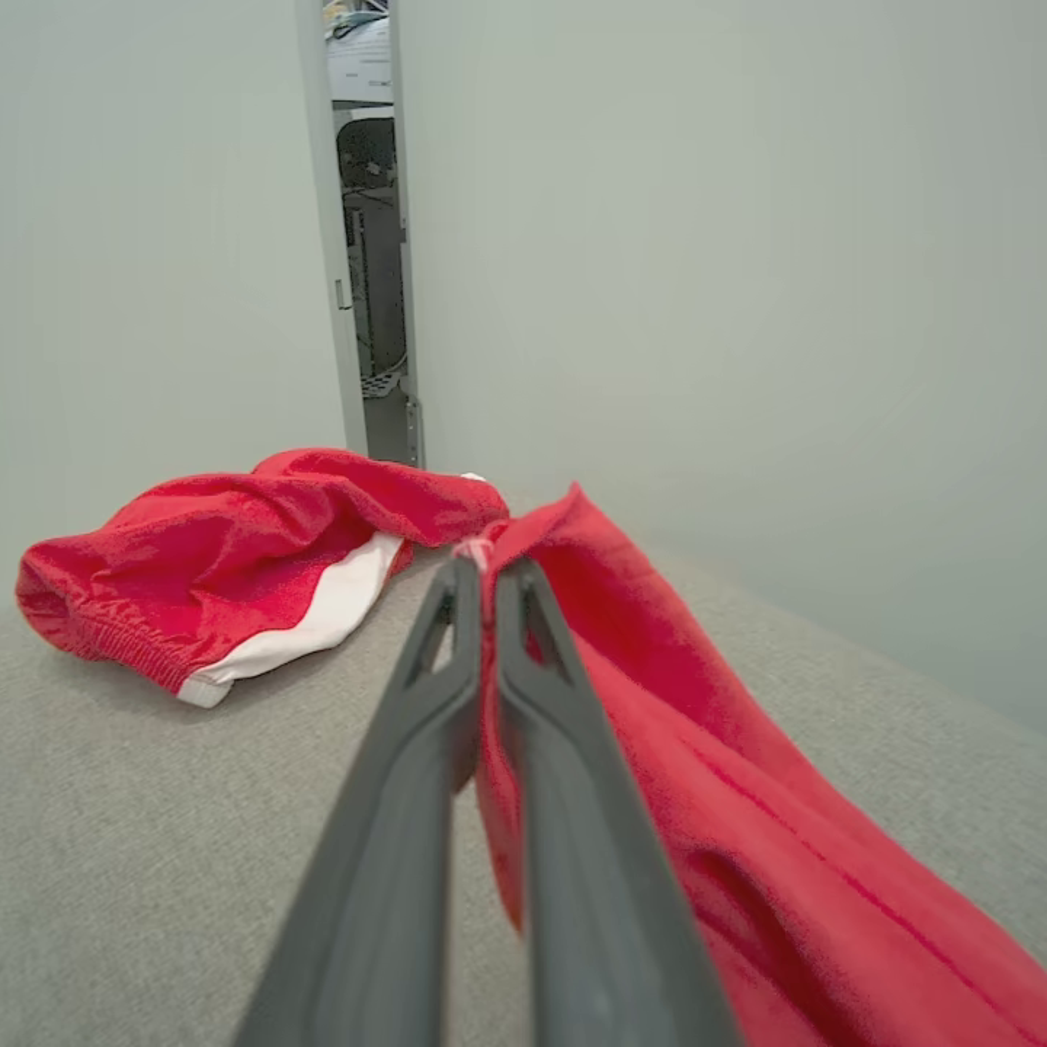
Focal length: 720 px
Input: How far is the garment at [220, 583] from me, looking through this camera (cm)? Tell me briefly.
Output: Measured from the camera, the garment at [220, 583] is 39.0 cm away.
